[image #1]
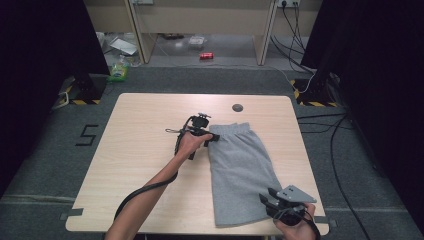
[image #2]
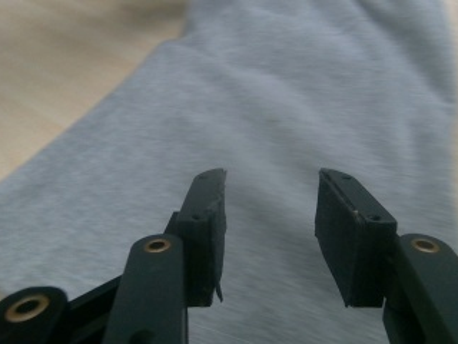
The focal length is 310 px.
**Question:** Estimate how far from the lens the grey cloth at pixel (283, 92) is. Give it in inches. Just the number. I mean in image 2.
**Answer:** 8.8

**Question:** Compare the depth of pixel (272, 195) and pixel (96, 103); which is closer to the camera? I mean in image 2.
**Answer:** pixel (272, 195)

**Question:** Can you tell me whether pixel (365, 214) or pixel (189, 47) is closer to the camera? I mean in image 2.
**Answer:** pixel (365, 214)

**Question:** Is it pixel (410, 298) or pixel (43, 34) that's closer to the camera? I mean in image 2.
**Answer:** pixel (410, 298)

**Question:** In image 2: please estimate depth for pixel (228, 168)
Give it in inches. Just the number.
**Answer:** 7.4

